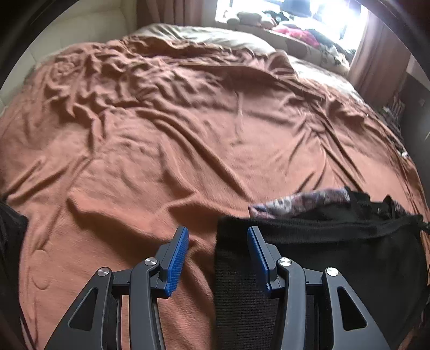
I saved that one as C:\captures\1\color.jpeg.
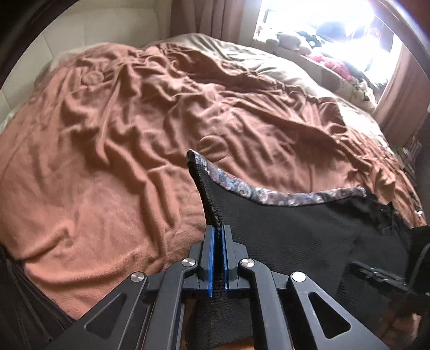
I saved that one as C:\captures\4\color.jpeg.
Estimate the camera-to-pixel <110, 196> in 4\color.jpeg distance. It's 7.9 in away.
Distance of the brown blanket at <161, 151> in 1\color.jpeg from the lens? I'd estimate 8.1 in.
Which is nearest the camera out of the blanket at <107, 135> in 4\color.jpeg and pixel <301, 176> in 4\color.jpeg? The closer one is the blanket at <107, 135> in 4\color.jpeg.
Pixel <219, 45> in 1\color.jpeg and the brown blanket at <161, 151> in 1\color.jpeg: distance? Estimated: 22.9 in.
